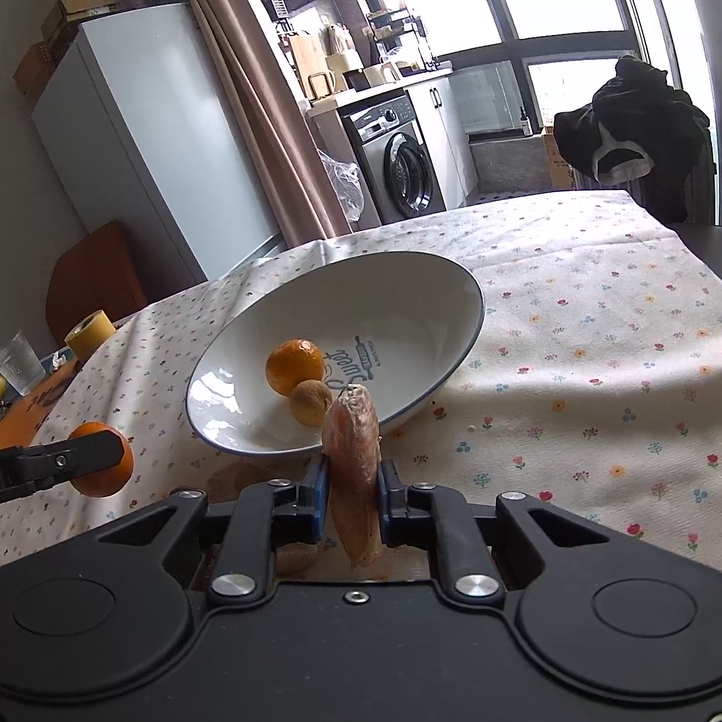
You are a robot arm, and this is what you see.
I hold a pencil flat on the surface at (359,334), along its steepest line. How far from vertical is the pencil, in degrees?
87°

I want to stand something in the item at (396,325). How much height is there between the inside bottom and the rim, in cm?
3.3 cm

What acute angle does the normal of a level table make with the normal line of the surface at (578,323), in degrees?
0°

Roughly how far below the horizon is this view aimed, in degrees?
35°

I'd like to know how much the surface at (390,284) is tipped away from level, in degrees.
36°

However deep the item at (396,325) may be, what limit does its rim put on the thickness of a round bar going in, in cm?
19.3 cm

